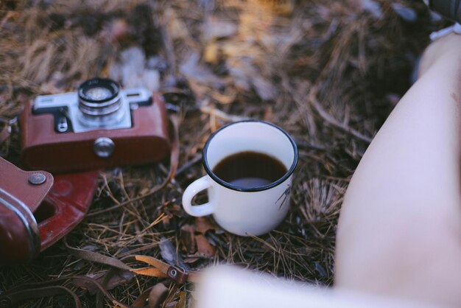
| greater camera distance (the mug rim at x=255, y=188, the vintage film camera at x=93, y=128) | the vintage film camera |
| the mug rim at x=255, y=188 to the brown leather camera case at x=82, y=143 dist | 0.19 meters |
| the white enamel mug at x=238, y=198 z-depth | 0.59 meters |
| pixel x=114, y=51 or the camera lens at x=99, y=102 farther away | pixel x=114, y=51 |
| point-to-point distance the vintage film camera at x=93, y=128–the white enamel mug at x=238, y=198 | 0.17 meters |
| the brown leather camera case at x=82, y=143 z-depth | 0.66 meters |
| farther object (pixel x=79, y=191 | pixel x=178, y=103) | pixel x=178, y=103 |
